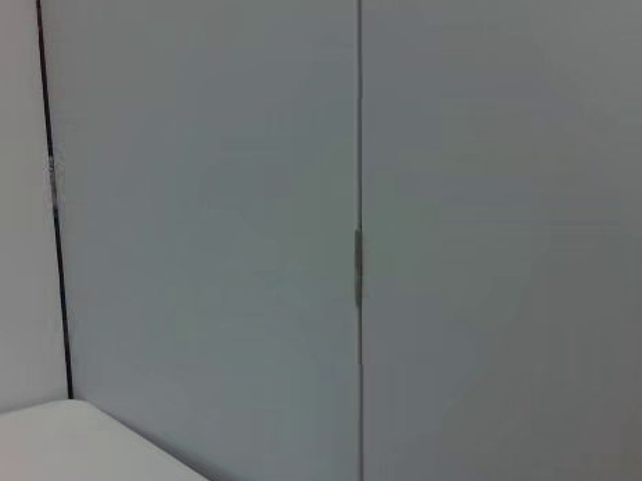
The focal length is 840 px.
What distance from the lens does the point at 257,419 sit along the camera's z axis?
1.969ft

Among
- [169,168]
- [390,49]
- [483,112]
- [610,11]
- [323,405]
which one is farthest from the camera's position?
[169,168]

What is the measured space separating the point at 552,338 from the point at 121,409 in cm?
47.3

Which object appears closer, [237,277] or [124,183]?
[237,277]

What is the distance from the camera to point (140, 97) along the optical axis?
0.653m

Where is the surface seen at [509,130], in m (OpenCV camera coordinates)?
(0.090, -0.053, 0.400)

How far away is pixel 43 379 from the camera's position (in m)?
0.808

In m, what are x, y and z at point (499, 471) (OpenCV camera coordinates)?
(0.093, 0.120, 0.431)

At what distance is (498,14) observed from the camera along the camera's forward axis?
395mm

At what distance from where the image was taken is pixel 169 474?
2.139 feet

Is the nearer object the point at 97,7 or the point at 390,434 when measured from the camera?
the point at 390,434

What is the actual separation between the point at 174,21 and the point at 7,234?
28.2 centimetres

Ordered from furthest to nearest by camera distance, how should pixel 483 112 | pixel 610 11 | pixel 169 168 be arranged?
pixel 169 168, pixel 483 112, pixel 610 11

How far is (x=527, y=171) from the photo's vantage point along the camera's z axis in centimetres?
39.5

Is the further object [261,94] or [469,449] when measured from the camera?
[261,94]

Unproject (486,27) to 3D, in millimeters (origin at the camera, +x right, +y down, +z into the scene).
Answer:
(79, -102, 402)

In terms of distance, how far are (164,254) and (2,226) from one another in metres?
0.188

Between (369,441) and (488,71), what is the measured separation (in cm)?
23.6

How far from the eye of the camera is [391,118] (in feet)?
1.505

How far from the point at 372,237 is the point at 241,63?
0.509 feet

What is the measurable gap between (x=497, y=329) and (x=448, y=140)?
10.0 cm

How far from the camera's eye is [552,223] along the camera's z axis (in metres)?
0.388

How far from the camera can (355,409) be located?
1.696 feet
